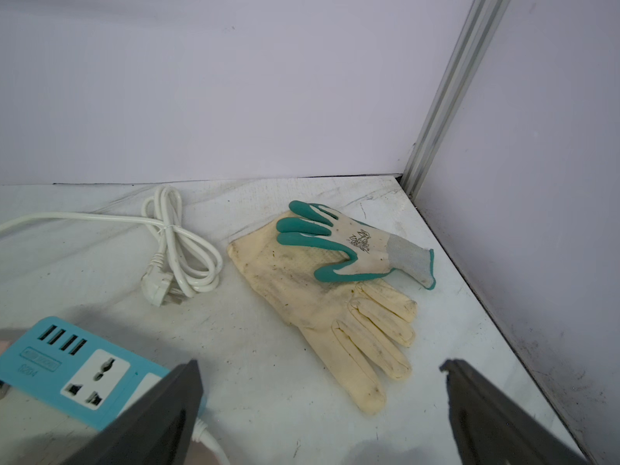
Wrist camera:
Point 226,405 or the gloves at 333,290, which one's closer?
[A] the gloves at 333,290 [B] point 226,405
B
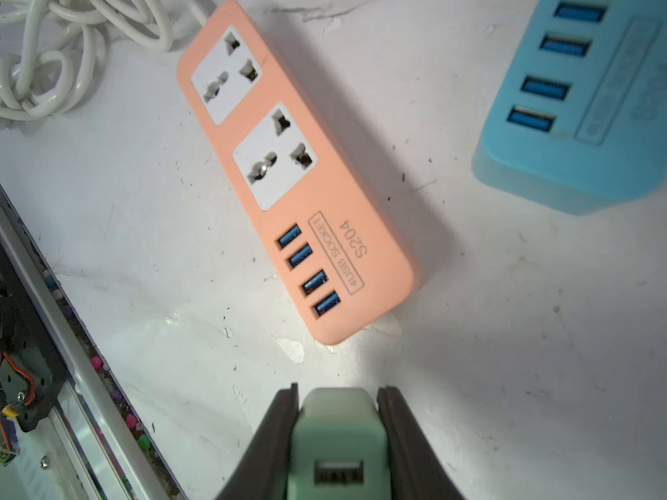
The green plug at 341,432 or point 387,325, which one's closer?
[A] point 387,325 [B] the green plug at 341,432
B
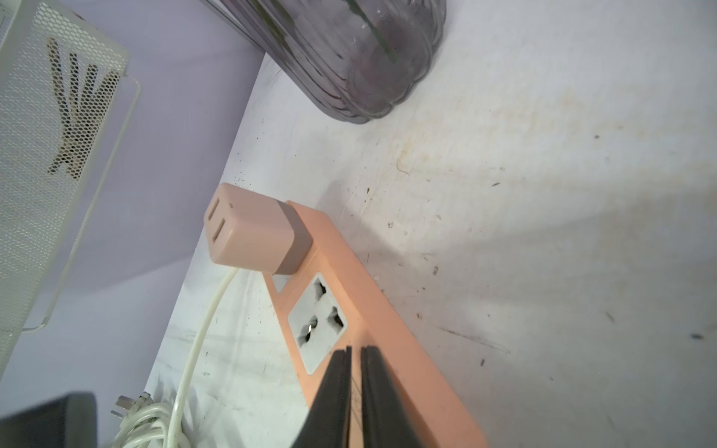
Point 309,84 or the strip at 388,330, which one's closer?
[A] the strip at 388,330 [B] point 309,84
A
